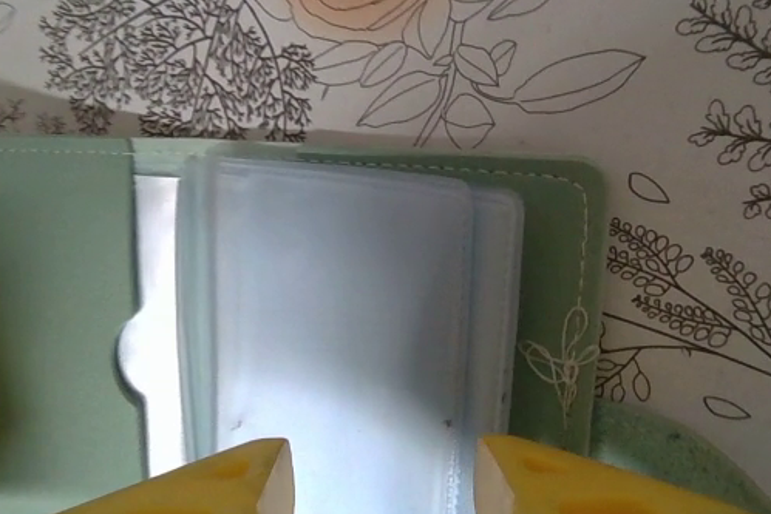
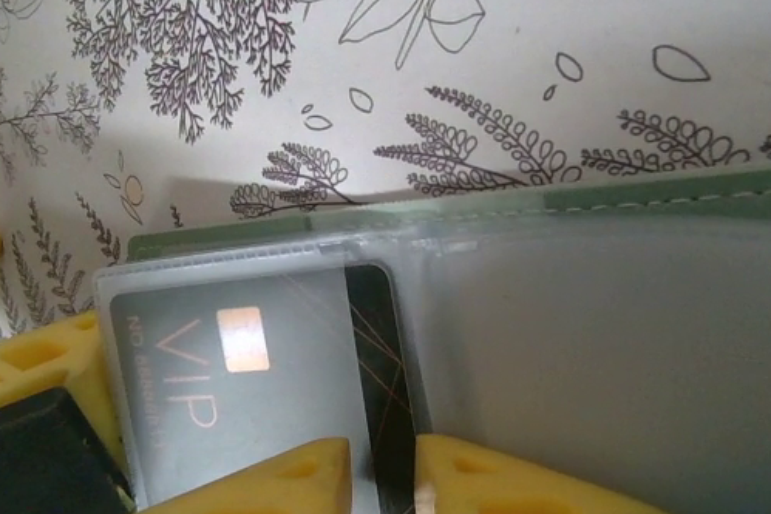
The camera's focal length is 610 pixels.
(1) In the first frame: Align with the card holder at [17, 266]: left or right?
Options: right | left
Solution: left
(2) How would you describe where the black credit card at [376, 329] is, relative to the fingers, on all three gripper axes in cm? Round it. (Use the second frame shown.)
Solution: left 0 cm, then up 2 cm, then forward 1 cm
